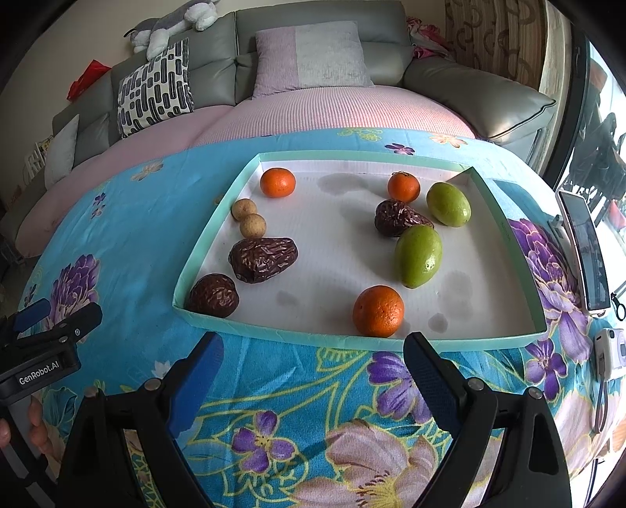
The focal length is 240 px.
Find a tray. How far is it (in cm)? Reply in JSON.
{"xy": [481, 300], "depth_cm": 16.5}
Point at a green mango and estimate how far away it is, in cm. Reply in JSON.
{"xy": [418, 253], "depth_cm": 16.2}
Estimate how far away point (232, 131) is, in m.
0.47
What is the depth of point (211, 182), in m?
0.32
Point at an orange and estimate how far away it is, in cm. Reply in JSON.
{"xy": [379, 307], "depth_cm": 13.9}
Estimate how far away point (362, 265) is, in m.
0.20
